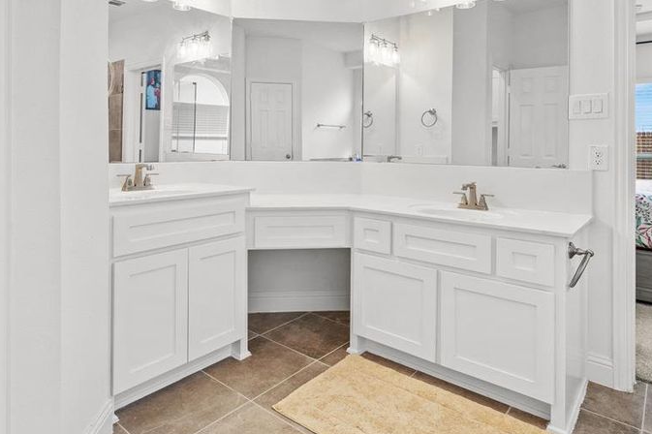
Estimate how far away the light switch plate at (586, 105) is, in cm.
215.6
